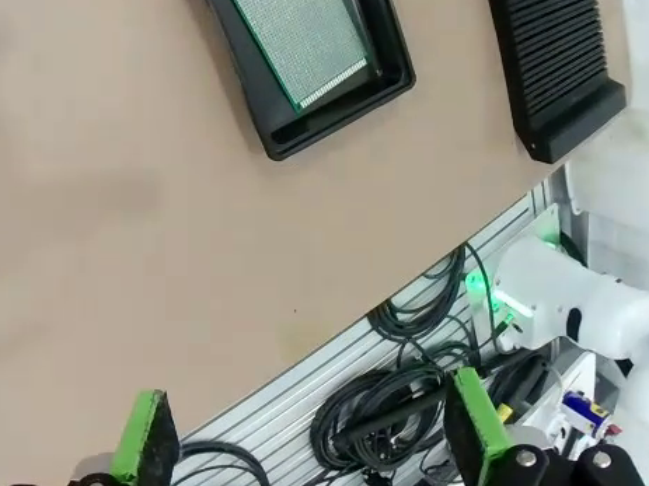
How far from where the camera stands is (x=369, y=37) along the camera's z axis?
1.247ft

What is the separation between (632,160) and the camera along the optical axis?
5.477ft

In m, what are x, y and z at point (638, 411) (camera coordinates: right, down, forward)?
(0.412, 0.222, 0.547)

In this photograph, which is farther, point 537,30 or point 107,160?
point 537,30

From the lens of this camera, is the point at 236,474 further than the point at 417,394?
No

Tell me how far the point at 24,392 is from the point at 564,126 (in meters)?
0.572

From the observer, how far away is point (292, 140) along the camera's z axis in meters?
0.354

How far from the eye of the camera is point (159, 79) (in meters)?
0.314

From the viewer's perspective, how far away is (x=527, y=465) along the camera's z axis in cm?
9.1

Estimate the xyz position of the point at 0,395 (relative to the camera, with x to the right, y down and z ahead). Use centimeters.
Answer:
(-24.7, 11.8, 31.8)

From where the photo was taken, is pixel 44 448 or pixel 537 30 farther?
pixel 537 30

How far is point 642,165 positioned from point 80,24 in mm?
1934

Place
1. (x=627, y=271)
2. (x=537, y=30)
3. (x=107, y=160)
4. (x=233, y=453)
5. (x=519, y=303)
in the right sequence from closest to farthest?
(x=107, y=160), (x=537, y=30), (x=233, y=453), (x=519, y=303), (x=627, y=271)

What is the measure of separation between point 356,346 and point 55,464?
1.450ft

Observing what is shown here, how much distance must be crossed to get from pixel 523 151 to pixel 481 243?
0.776 feet

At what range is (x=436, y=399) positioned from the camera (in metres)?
0.764

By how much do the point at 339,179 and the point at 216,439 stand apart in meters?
0.409

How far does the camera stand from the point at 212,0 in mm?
313

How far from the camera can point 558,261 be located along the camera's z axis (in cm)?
74.7

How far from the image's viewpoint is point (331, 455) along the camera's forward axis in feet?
2.338

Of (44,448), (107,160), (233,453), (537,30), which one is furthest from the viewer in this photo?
(233,453)

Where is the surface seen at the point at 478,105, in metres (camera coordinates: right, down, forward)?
(0.154, -0.136, 0.474)

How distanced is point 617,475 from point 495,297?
73.4 centimetres
